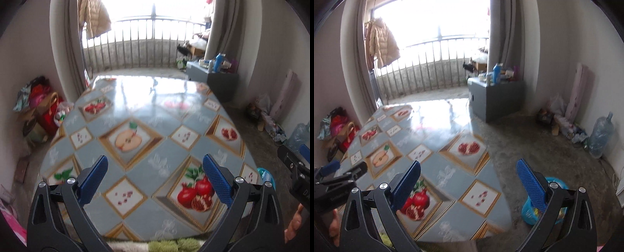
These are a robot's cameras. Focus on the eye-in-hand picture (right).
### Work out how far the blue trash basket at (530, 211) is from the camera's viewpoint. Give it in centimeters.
36.7 cm

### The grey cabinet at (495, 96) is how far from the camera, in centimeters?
112.4 cm

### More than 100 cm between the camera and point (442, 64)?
yes

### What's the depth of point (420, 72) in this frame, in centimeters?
207.7 cm

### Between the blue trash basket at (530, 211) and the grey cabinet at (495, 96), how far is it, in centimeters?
100.7 cm

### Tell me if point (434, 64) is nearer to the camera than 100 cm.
no

